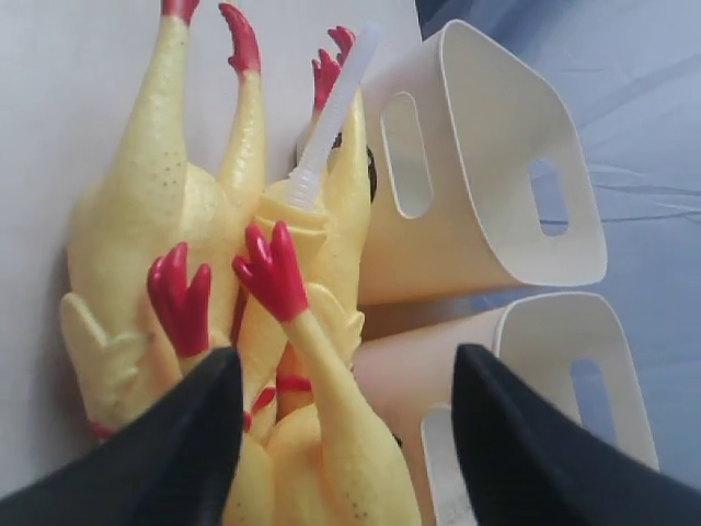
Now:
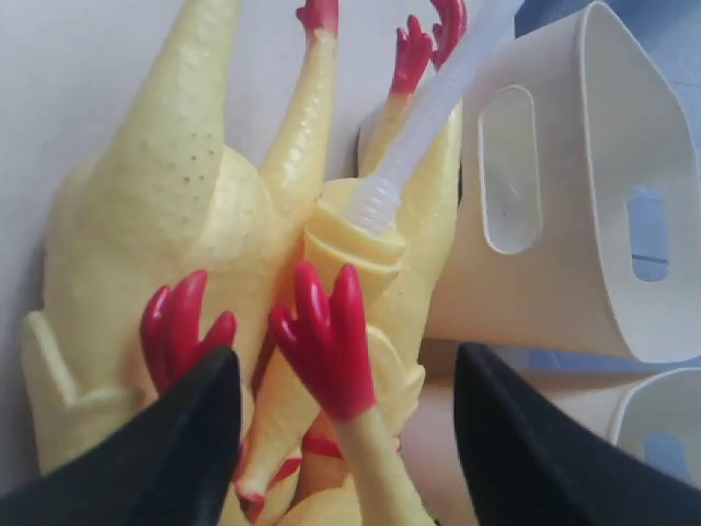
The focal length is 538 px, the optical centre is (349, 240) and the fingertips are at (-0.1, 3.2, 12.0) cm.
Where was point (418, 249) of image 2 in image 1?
[344, 222]
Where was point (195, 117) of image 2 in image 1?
[165, 141]
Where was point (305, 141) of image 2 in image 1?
[246, 153]
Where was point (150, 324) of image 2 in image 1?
[153, 283]
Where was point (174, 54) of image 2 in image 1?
[146, 101]
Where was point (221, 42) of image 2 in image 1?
[177, 88]
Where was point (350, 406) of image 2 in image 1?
[290, 310]
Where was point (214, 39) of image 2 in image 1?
[171, 88]
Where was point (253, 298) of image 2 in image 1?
[223, 269]
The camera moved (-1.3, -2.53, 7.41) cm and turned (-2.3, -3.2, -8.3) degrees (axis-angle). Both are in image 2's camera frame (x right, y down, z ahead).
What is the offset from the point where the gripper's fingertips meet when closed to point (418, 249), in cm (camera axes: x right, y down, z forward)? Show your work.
Same point in image 1: (344, 222)
Lens distortion: small
Corrected for the turn = (344, 222) rotated by (2.3, 3.2, 8.3) degrees = (378, 202)
Shift in y = 202 - 249 = -47 px
Pixels from centre = 202 - 240 = -38 px
Depth = (focal length × move down - pixels from centre × move ahead) / shift = (538 × (-2.53) - (-38) × 7.41) / (-47) = (-1361.14 - (-281.58)) / (-47) = -1079.56 / (-47) = 23.0 cm
Right of the camera = (x - centre x) × depth / focal length = (418 - 349) × 23.0 / 538 = 2.9 cm
Down from the camera = (y - centre y) × depth / focal length = (249 - 240) × 23.0 / 538 = 0.4 cm
From the fingertips = (right, down, depth) - fingertips = (2.9, 0.4, 23.0) - (-0.1, 3.2, 12.0) = (3.0, -2.8, 11.0) cm
Between the fingers? no
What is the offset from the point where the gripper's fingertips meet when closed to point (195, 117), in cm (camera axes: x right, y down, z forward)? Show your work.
Same point in image 1: (165, 141)
Lens distortion: small
Corrected for the turn = (165, 141) rotated by (2.3, 3.2, 8.3) degrees = (214, 97)
Shift in y = 97 - 117 = -20 px
Pixels from centre = 97 - 240 = -143 px
Depth = (focal length × move down - pixels from centre × move ahead) / shift = (538 × (-2.53) - (-143) × 7.41) / (-20) = (-1361.14 - (-1059.63)) / (-20) = -301.51 / (-20) = 15.1 cm
Right of the camera = (x - centre x) × depth / focal length = (195 - 349) × 15.1 / 538 = -4.3 cm
Down from the camera = (y - centre y) × depth / focal length = (117 - 240) × 15.1 / 538 = -3.5 cm
From the fingertips = (right, down, depth) - fingertips = (-4.3, -3.5, 15.1) - (-0.1, 3.2, 12.0) = (-4.2, -6.7, 3.1) cm
Between the fingers? no
